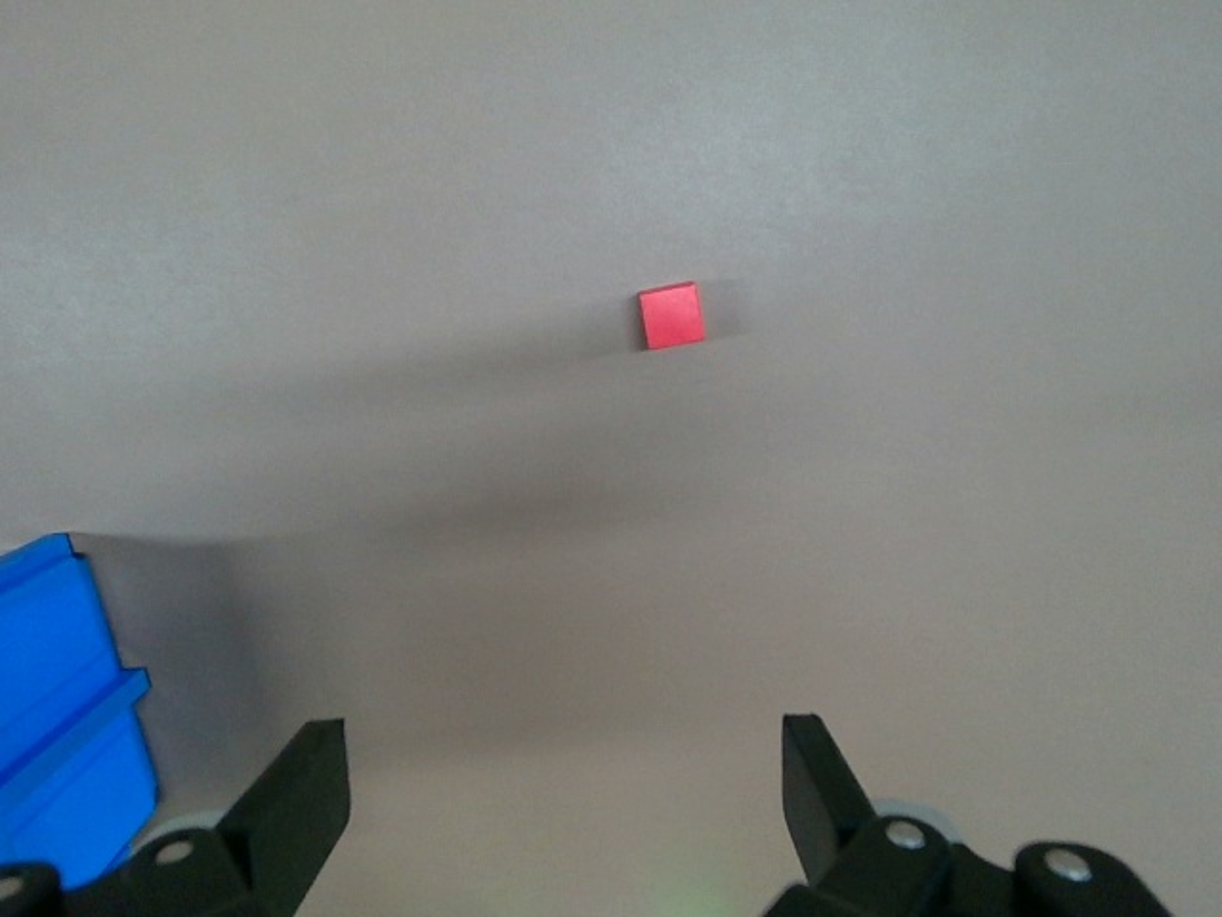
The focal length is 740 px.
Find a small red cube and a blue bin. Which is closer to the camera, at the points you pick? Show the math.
Small red cube: pixel (673, 316), depth: about 45.3 cm
Blue bin: pixel (79, 782), depth: about 51.0 cm
Depths: 45.3 < 51.0
Answer: small red cube
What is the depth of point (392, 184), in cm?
46.7
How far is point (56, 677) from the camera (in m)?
0.503
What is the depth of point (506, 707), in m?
0.568
